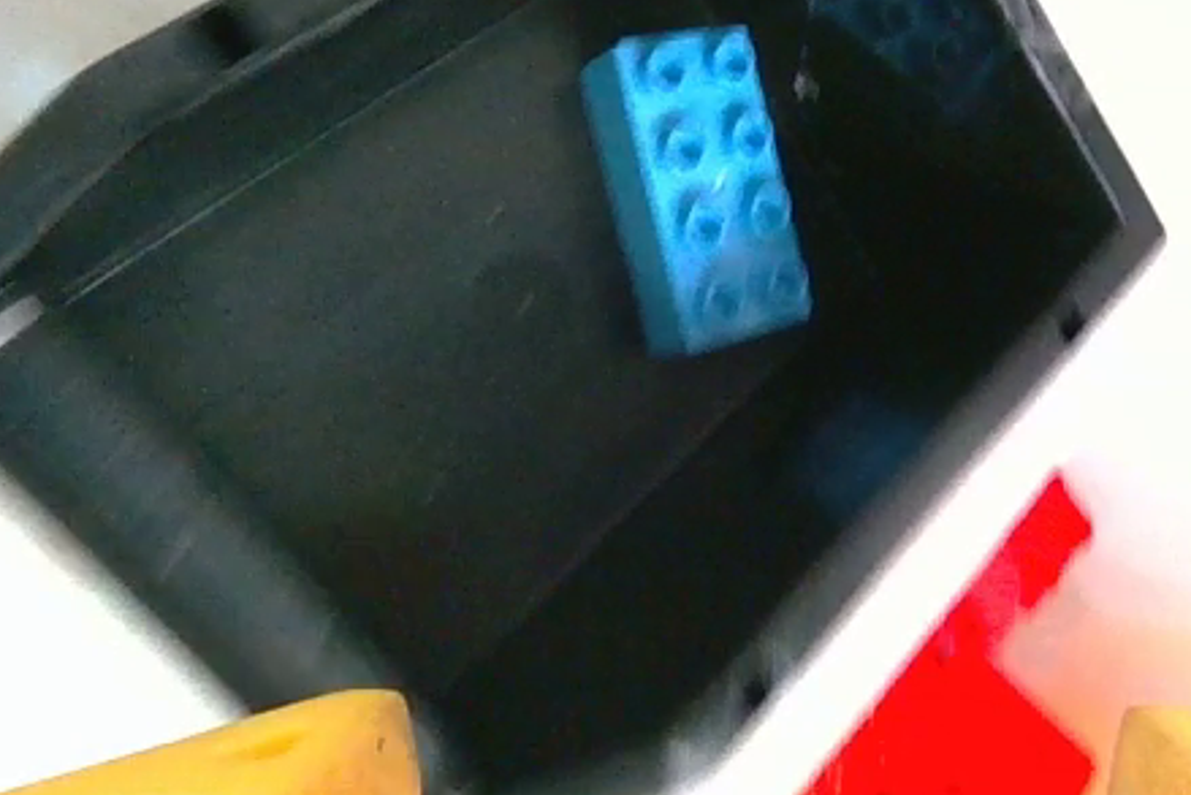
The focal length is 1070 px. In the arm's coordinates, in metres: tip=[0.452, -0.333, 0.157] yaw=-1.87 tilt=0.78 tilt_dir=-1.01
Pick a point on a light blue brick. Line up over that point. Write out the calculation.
Light blue brick: pixel (698, 191)
Where the gripper would land: (390, 602)
Gap right in the picture ≈ 0.053 m
Gap up in the picture ≈ 0.083 m
Picture right, in the arm's axes = (cos(yaw), sin(yaw)) = (cos(-1.87), sin(-1.87)) = (-0.295, -0.956)
Picture up, in the arm's axes = (-sin(yaw), cos(yaw)) = (0.956, -0.295)
Move = gap right × picture right + gap up × picture up = 0.053 × (-0.295, -0.956) + 0.083 × (0.956, -0.295) = (0.064, -0.075) m
Target = tip + move = (0.452, -0.333) + (0.064, -0.075) = (0.516, -0.408) m
Distance to move = √(0.064² + (-0.075)²) = 0.099 m
Lined up to begin with (within 0.02 m)? 0.099 ≥ 0.02, so no
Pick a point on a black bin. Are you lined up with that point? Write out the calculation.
Black bin: pixel (316, 324)
Where the gripper would land: (390, 602)
Gap right in the picture ≈ -0.016 m
Gap up in the picture ≈ 0.053 m
Picture right, in the arm's axes = (cos(yaw), sin(yaw)) = (cos(-1.87), sin(-1.87)) = (-0.295, -0.956)
Picture up, in the arm's axes = (-sin(yaw), cos(yaw)) = (0.956, -0.295)
Move = gap right × picture right + gap up × picture up = -0.016 × (-0.295, -0.956) + 0.053 × (0.956, -0.295) = (0.055, 0.000) m
Target = tip + move = (0.452, -0.333) + (0.055, 0.000) = (0.507, -0.333) m
Distance to move = √(0.055² + 0.000²) = 0.055 m
Lined up (within 0.02 m)? 0.055 ≥ 0.02, so no
